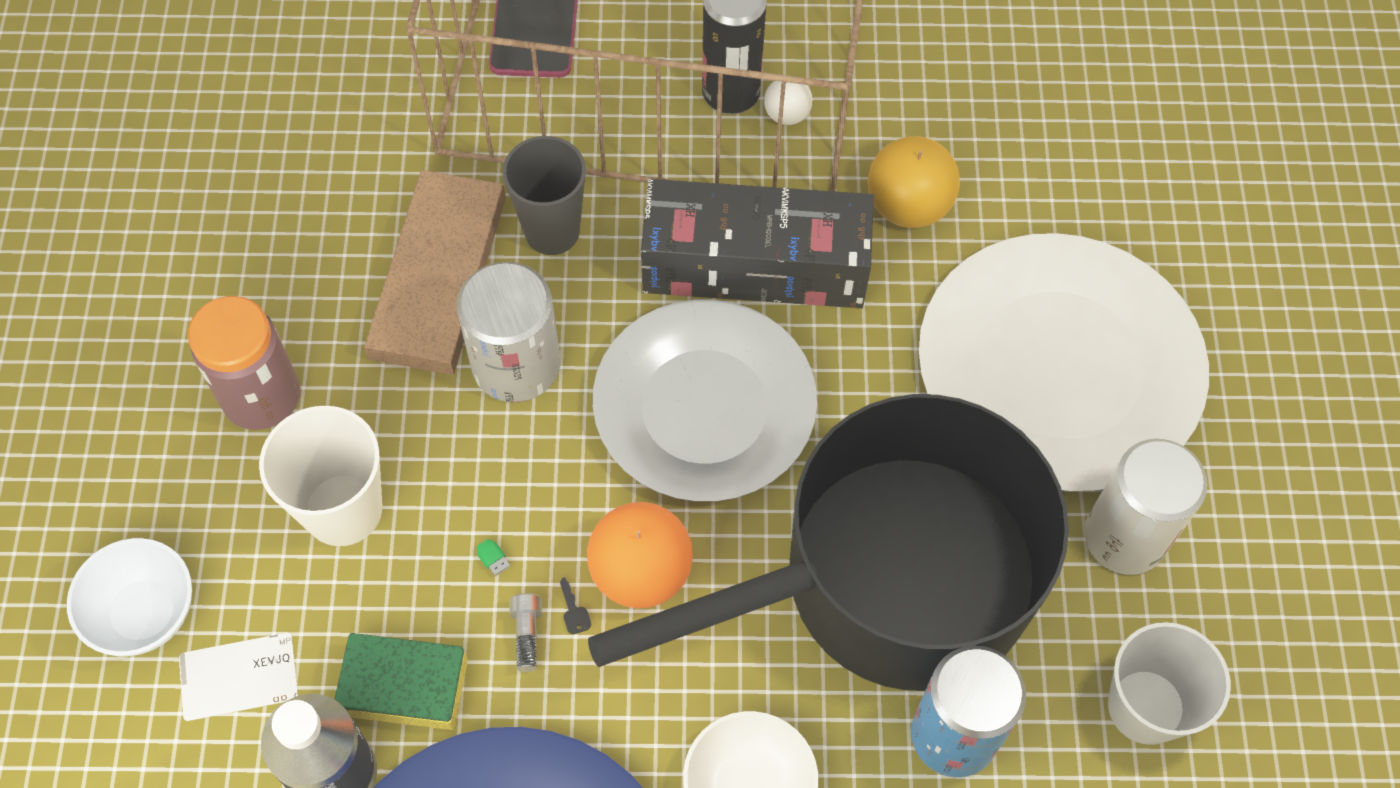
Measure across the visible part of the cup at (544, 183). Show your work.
Physical span ≈ 10.1 cm
Edge pixels: (544, 136), (544, 253)
Apparent span = 253 - 136 = 117 px
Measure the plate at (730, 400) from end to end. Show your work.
Physical span ≈ 18.2 cm
Edge pixels: (593, 400), (816, 400)
Apparent span = 816 - 593 = 223 px
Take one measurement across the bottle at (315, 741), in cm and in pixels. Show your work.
Physical span ≈ 7.1 cm
Edge pixels: (261, 741), (365, 741)
Apparent span = 365 - 261 = 104 px
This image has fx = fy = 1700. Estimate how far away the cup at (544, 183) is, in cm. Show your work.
Depth = focal length * physical span / apparent span = 1700 * 10.1 / 117 = 146.8 cm
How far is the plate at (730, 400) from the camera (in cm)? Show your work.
Depth = focal length * physical span / apparent span = 1700 * 18.2 / 223 = 138.7 cm
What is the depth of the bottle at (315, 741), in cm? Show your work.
Depth = focal length * physical span / apparent span = 1700 * 7.1 / 104 = 116.1 cm
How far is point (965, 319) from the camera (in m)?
1.427
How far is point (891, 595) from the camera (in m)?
1.326
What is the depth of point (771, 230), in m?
1.392
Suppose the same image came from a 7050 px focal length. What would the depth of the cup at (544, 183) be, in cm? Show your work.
Depth = focal length * physical span / apparent span = 7050 * 10.1 / 117 = 608.6 cm
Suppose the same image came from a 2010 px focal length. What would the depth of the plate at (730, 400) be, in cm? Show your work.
Depth = focal length * physical span / apparent span = 2010 * 18.2 / 223 = 164.0 cm
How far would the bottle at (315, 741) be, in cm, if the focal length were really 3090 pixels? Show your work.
Depth = focal length * physical span / apparent span = 3090 * 7.1 / 104 = 211.0 cm
